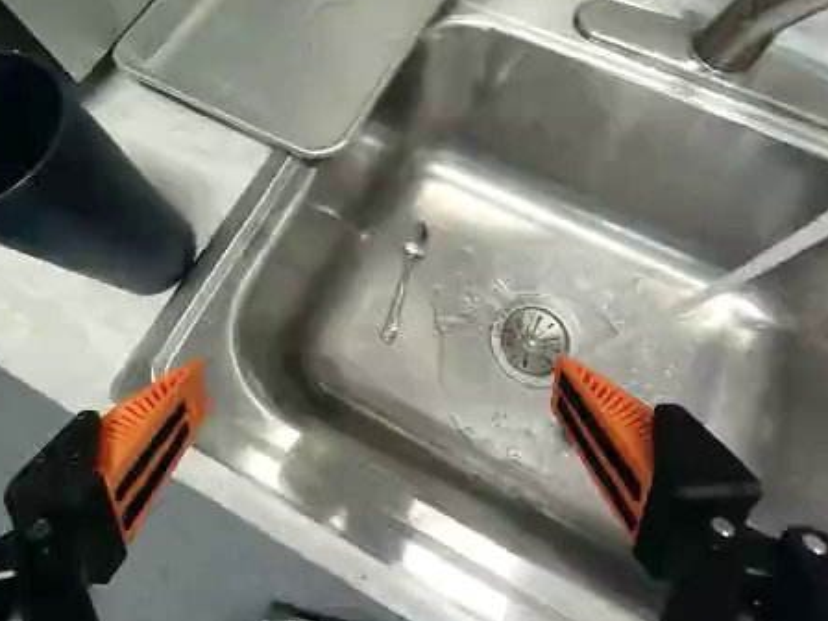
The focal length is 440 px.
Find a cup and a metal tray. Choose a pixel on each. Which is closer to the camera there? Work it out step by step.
Cup: pixel (45, 176), depth ≈ 19.2 cm
Metal tray: pixel (302, 8), depth ≈ 42.7 cm
Depths: 19.2 < 42.7
Closer to the camera: cup
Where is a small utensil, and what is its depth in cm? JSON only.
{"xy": [405, 283], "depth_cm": 56.0}
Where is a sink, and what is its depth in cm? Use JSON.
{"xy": [507, 215], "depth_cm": 57.3}
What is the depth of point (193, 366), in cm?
17.7
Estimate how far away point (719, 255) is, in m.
0.507
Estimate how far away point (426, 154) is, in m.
0.568
